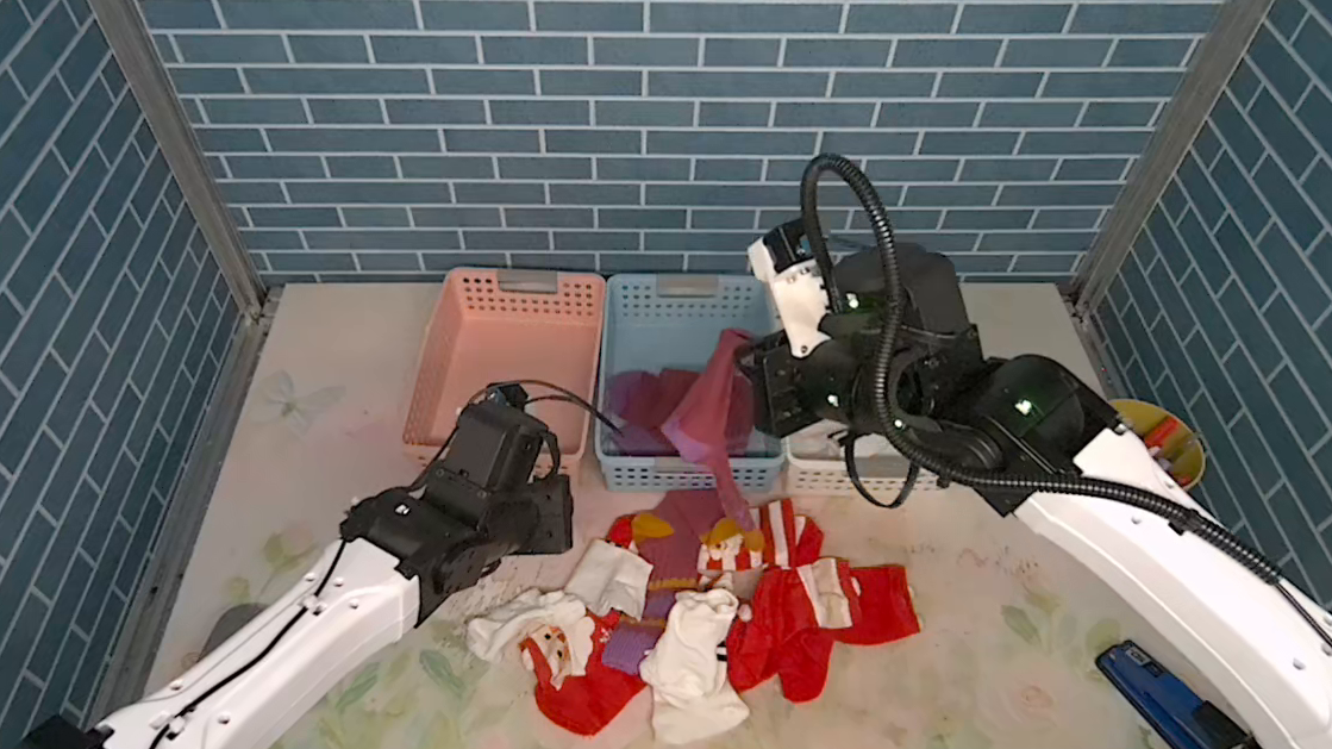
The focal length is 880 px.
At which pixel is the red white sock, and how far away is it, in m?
(793, 622), 0.894 m
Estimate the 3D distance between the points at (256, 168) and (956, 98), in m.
0.864
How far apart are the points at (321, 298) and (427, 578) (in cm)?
79.7
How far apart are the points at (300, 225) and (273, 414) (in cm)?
26.6
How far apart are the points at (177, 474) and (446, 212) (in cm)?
47.2
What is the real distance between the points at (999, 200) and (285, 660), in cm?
102.3
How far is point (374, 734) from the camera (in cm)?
85.8
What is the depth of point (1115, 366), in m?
1.220
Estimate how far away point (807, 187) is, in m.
0.542
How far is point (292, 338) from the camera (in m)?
1.192
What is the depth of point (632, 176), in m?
1.118
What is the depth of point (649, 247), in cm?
121.6
